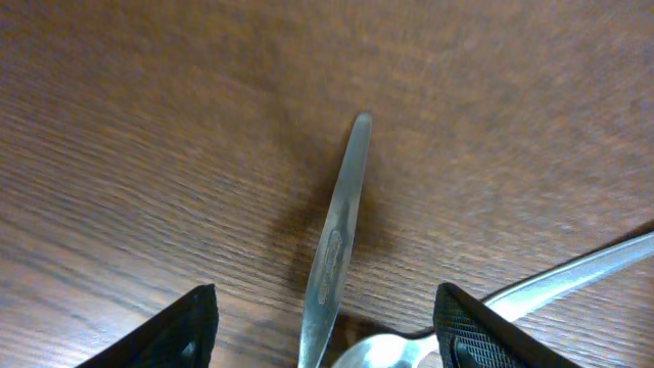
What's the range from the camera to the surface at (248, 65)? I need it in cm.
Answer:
11.5 cm
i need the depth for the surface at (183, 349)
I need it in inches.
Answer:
3.0 in
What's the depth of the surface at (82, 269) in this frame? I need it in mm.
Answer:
118 mm
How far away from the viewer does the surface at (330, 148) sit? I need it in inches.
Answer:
4.5 in
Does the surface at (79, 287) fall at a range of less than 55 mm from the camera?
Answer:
no
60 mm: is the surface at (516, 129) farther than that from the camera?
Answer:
yes
